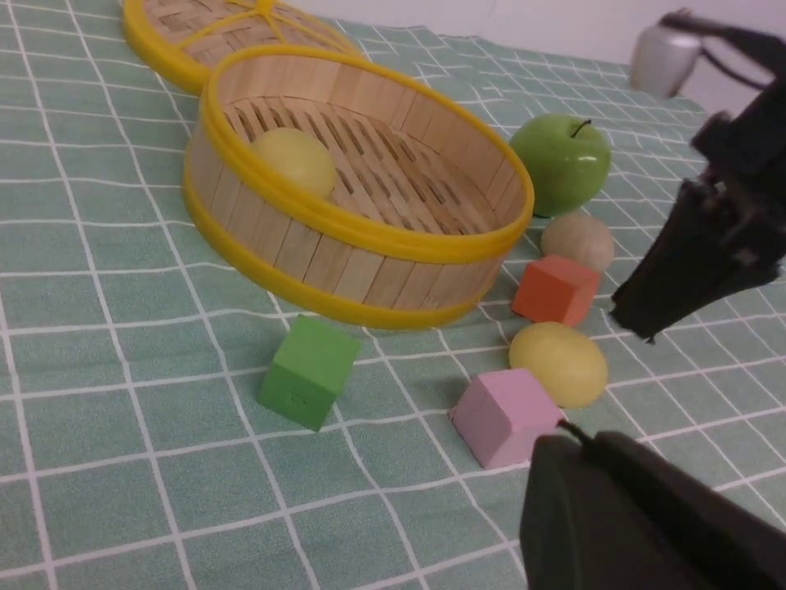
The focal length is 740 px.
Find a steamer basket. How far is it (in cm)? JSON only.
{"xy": [381, 256], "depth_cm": 38.9}
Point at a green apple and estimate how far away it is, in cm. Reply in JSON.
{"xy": [560, 146], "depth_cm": 54.0}
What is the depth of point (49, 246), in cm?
38.4
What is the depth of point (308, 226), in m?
0.385
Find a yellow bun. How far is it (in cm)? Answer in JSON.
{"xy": [553, 351], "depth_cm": 40.7}
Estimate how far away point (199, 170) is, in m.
0.434
